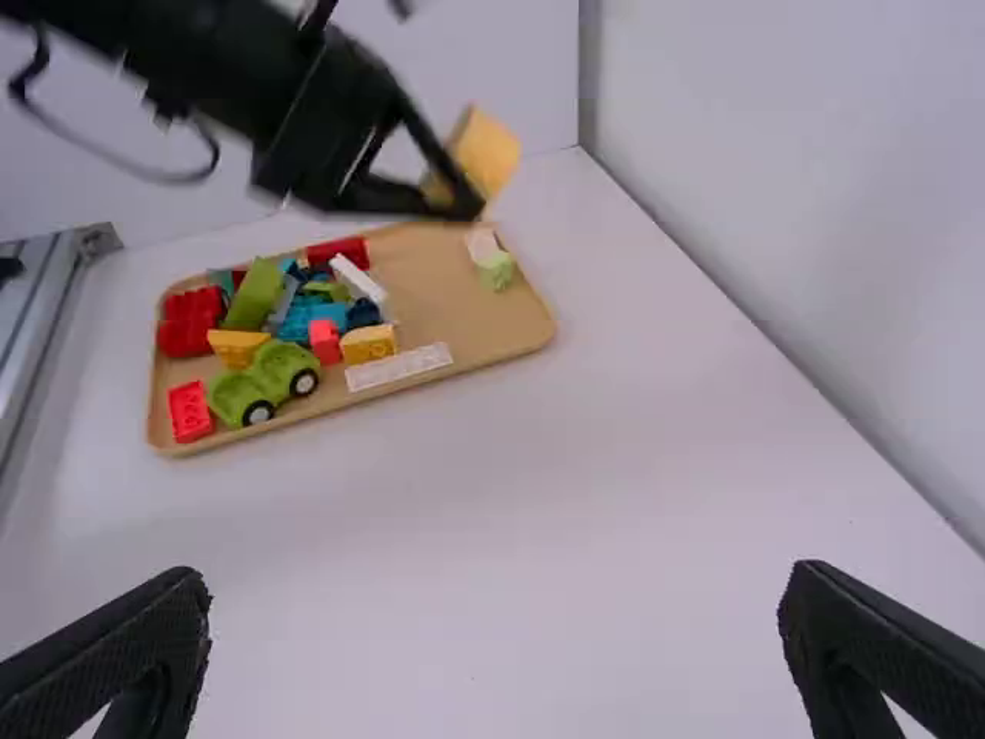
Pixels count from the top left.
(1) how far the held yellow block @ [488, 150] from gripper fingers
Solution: about 245 mm
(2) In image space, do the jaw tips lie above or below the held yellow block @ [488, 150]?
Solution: below
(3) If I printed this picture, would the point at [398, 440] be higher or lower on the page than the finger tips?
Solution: higher
